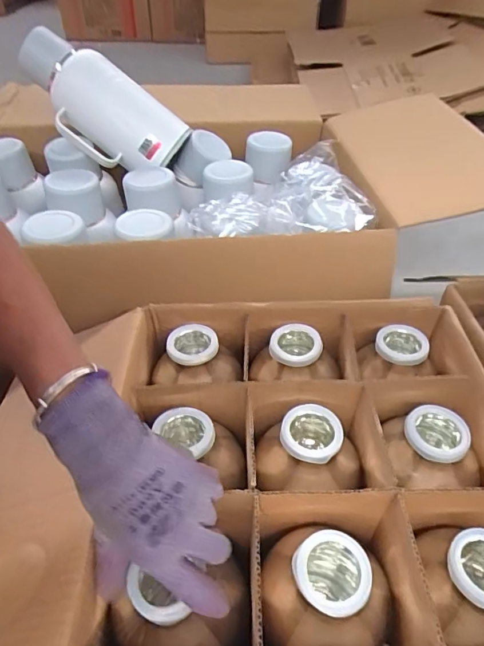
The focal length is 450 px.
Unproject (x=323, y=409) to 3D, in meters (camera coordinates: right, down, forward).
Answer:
(0.079, 0.084, 0.438)

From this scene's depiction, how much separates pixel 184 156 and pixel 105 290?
334mm

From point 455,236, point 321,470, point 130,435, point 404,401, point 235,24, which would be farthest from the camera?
point 235,24

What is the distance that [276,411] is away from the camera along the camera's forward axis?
1.611 feet

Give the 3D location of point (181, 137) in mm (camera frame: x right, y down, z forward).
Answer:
(-109, -330, 804)

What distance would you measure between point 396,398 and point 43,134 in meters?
0.81

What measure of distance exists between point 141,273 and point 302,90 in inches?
27.42

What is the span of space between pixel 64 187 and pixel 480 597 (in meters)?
0.71

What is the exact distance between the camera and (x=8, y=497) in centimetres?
40.7

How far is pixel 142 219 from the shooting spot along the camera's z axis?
0.65 m

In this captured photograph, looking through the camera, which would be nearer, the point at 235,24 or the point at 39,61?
the point at 39,61

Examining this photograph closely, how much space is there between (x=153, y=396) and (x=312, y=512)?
195mm

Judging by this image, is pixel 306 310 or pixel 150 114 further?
pixel 150 114

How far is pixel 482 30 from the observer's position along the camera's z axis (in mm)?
1562

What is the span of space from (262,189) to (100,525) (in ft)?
2.19

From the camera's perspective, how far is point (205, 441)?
0.42 meters

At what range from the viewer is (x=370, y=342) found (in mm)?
561

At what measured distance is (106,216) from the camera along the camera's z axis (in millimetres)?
763

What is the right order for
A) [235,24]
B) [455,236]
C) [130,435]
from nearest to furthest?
[130,435]
[455,236]
[235,24]

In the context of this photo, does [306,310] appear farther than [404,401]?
Yes

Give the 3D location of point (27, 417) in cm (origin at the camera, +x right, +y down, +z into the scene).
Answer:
(-23.2, 10.2, 48.8)

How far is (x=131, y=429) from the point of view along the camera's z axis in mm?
319

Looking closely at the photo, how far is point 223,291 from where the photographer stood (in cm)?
64.1
